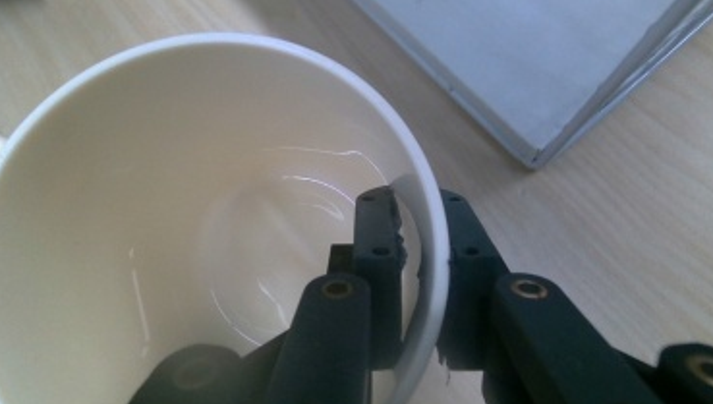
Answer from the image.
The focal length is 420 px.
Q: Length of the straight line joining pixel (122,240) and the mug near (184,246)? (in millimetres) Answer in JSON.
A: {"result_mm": 28}
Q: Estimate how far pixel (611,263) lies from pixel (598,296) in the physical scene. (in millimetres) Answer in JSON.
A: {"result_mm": 16}
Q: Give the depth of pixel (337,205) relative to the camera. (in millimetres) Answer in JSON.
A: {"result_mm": 173}
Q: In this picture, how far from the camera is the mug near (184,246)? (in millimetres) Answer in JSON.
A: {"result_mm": 168}
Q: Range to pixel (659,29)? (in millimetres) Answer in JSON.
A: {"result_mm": 99}
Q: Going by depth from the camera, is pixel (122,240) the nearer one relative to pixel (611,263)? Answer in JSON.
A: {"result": true}
